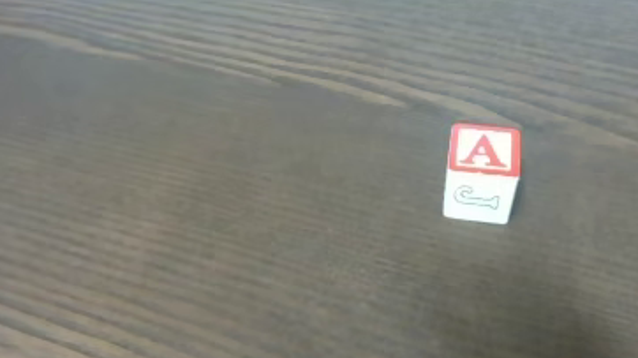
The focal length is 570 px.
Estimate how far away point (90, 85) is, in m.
0.321
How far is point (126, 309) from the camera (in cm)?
23.6
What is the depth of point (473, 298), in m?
0.237
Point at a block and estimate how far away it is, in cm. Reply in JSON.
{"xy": [483, 157], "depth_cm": 24.0}
